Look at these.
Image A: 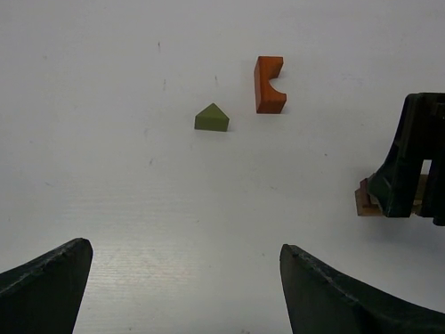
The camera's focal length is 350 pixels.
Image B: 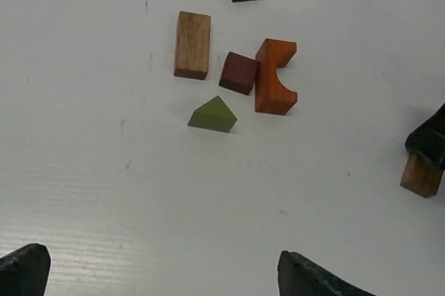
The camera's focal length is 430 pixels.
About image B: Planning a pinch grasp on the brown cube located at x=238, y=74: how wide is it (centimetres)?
2.9

